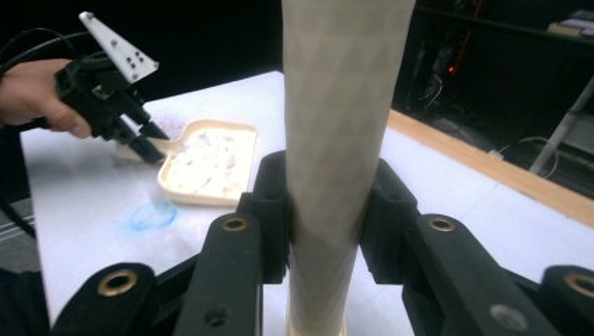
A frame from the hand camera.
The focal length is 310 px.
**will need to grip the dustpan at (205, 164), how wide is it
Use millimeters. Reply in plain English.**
The span of the dustpan at (205, 164) from edge to edge is 113 mm.

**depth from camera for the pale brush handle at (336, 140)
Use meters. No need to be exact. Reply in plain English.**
The estimated depth of the pale brush handle at (336, 140) from the camera is 0.07 m.

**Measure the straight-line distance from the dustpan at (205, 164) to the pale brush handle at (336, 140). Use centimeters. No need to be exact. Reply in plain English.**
The pale brush handle at (336, 140) lies at a distance from the dustpan at (205, 164) of about 37 cm.

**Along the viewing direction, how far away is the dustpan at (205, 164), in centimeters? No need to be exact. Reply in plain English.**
From the lens, the dustpan at (205, 164) is about 42 cm away.

